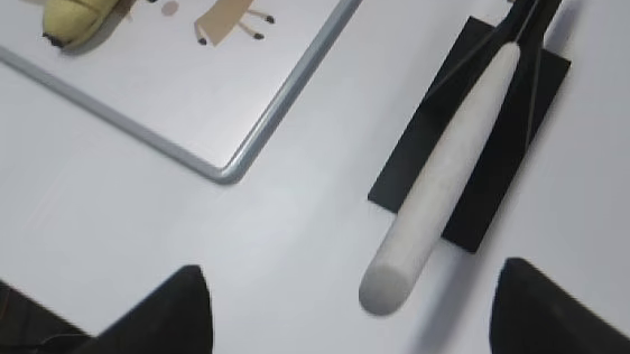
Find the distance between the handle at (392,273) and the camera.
201 mm.
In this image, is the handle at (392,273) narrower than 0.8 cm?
No.
